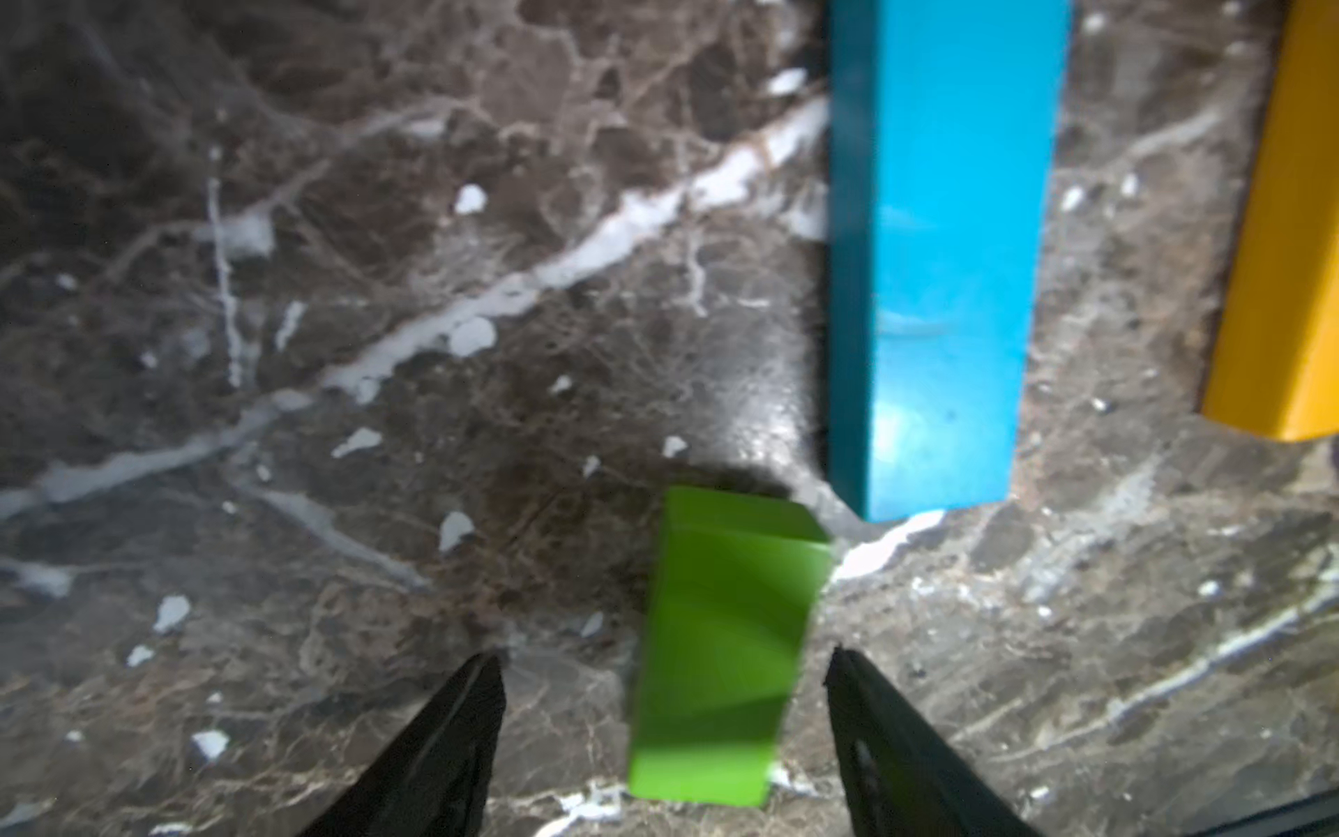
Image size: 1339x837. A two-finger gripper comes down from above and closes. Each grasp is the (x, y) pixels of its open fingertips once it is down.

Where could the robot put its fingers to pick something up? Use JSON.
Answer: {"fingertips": [[580, 631], [816, 634]]}

